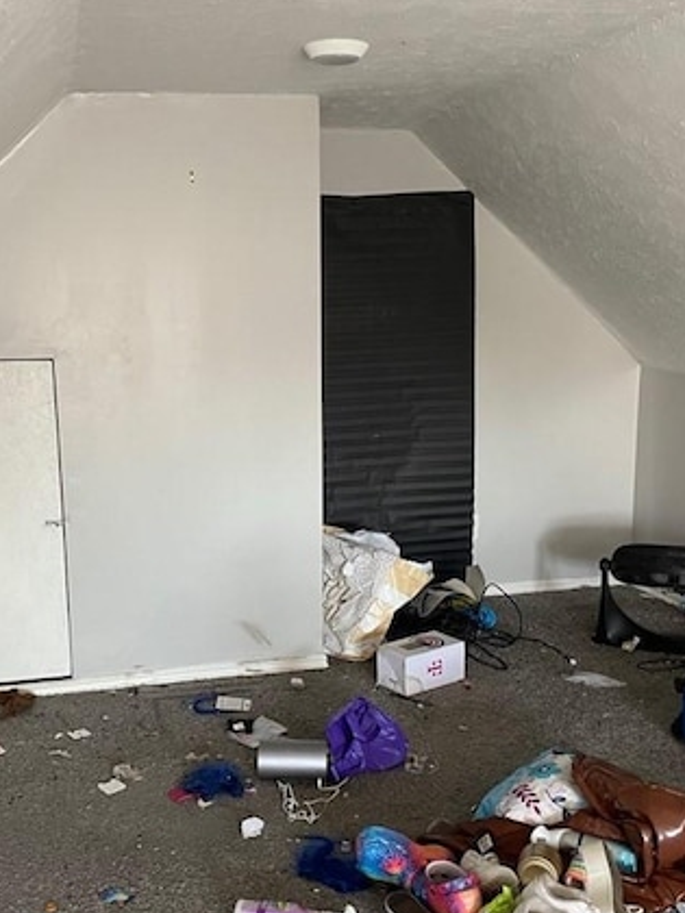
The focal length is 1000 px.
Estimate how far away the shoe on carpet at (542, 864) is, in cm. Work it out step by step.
Edges: (516, 865), (563, 865)
Actual size ≈ 10.5 cm
Size in the image = 563 − 516 = 47 px
Depth = focal length × actual size / size in the image = 1000 × 10.5 / 47 = 223.4 cm
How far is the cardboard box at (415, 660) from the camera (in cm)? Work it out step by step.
Edges: (375, 676), (466, 651)
Actual size ≈ 34.8 cm
Size in the image = √((466 − 375)² + (676 − 651)²) = 94 px
Depth = focal length × actual size / size in the image = 1000 × 34.8 / 94 = 370.2 cm
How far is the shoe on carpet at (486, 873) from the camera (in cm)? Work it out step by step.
Edges: (461, 857), (518, 890)
Actual size ≈ 15.2 cm
Size in the image = √((518 − 461)² + (890 − 857)²) = 66 px
Depth = focal length × actual size / size in the image = 1000 × 15.2 / 66 = 230.3 cm
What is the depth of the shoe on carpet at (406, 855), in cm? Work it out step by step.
Edges: (363, 828), (448, 859)
Actual size ≈ 21.8 cm
Size in the image = √((448 − 363)² + (859 − 828)²) = 90 px
Depth = focal length × actual size / size in the image = 1000 × 21.8 / 90 = 242.2 cm
